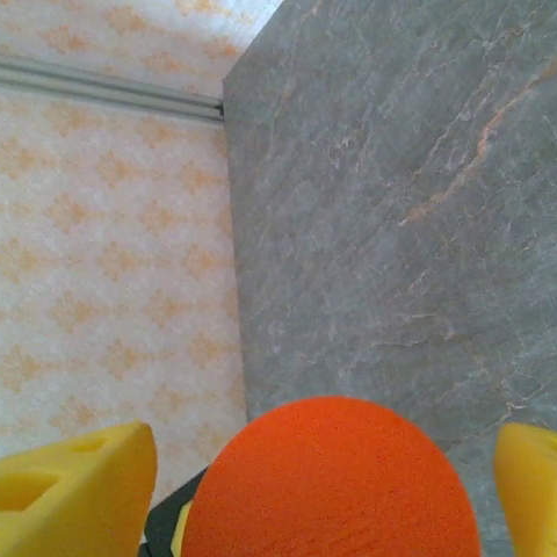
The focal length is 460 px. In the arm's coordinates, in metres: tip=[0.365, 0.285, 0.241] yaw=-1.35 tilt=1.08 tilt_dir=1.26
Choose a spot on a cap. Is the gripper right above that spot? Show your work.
Cap: pixel (325, 493)
Going straight down, the gripper lands at: (325, 445)
Error right in the picture ≈ 0.014 m
Error up in the picture ≈ -0.003 m
Picture right, in the arm's axes = (cos(yaw), sin(yaw)) = (cos(-1.35), sin(-1.35)) = (0.219, -0.976)
Picture up, in the arm's axes = (-sin(yaw), cos(yaw)) = (0.976, 0.219)
Move = error right × picture right + error up × picture up = 0.014 × (0.219, -0.976) + (-0.003) × (0.976, 0.219) = (0.000, -0.014) m
Goal = tip + move = (0.365, 0.285) + (0.000, -0.014) = (0.365, 0.271) m
Length of the move = √(0.000² + (-0.014)²) = 0.014 m
Lined up (within 0.02 m)? 0.014 < 0.02, so yes
